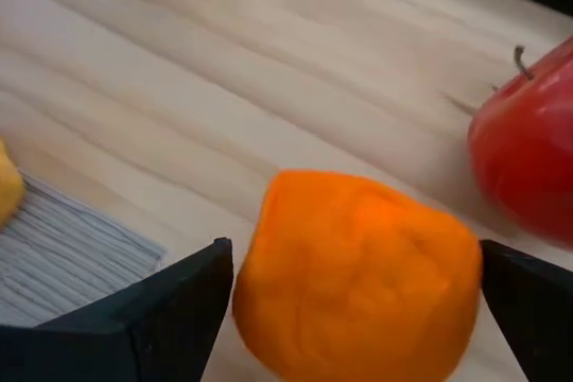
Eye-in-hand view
Would a 2.3 centimetres advance of the TCP along its approach vector fall short of the yellow fruit near (x=7, y=187)? Yes or no?
Yes

The red fruit near (x=569, y=133) - up or down from the gripper axis in the wrist image?
Up

Quick one: is the yellow fruit near (x=7, y=187) leftward of the tool tip? Yes or no?
Yes

Do I correct left or right to get aligned with the red fruit near (x=569, y=133)?
Right

